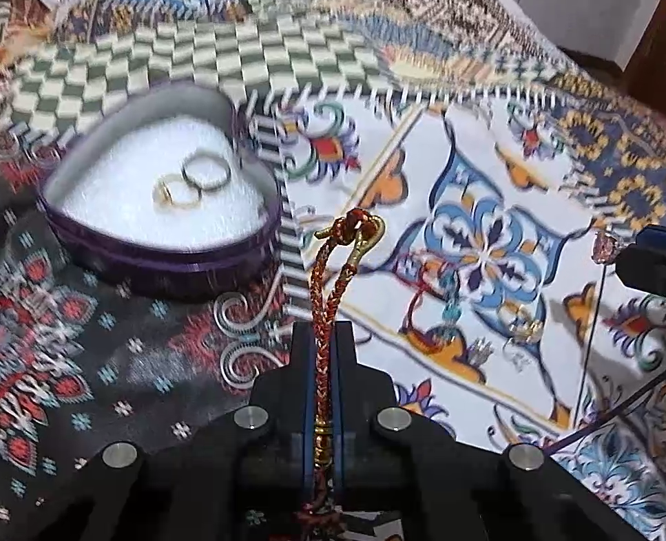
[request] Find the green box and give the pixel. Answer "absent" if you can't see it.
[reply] absent
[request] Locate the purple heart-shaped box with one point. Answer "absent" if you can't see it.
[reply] (159, 259)
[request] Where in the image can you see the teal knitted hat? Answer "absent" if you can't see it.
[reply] absent
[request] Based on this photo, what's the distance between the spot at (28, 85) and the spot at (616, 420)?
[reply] around 37.1 cm
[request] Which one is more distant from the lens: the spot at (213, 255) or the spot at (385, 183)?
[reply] the spot at (385, 183)
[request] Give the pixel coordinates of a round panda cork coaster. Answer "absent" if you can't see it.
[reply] absent
